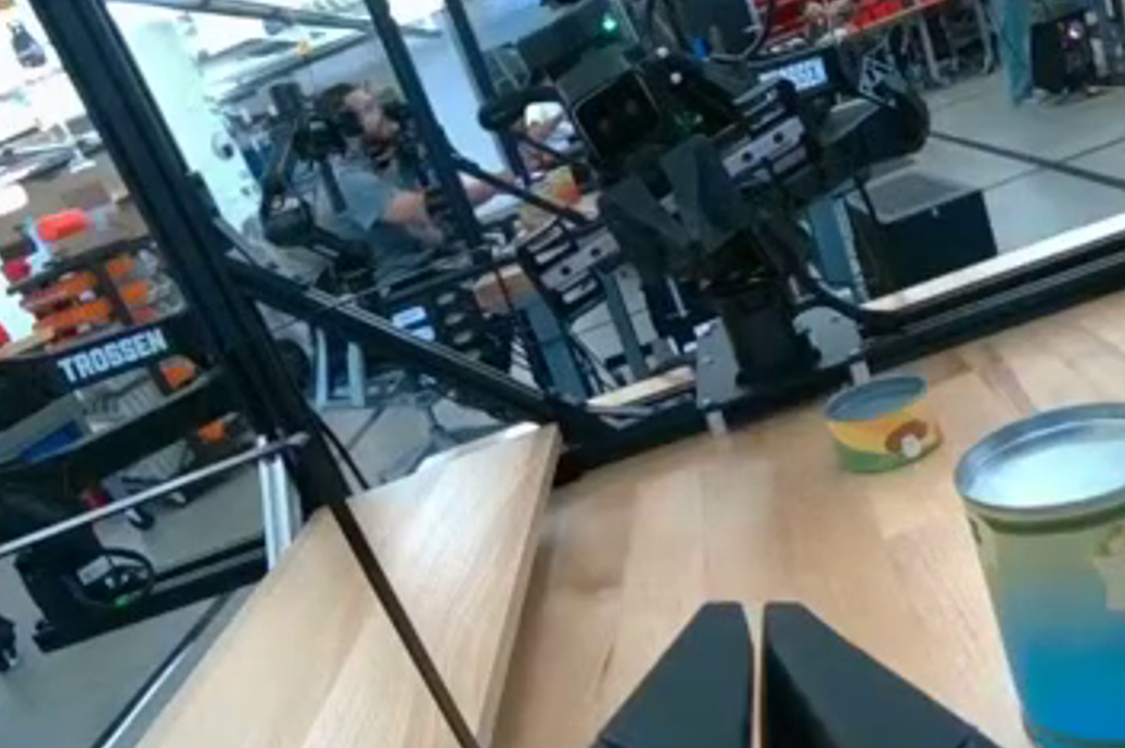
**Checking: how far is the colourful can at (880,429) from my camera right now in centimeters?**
58.0cm

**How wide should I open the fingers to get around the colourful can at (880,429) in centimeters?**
4.8cm

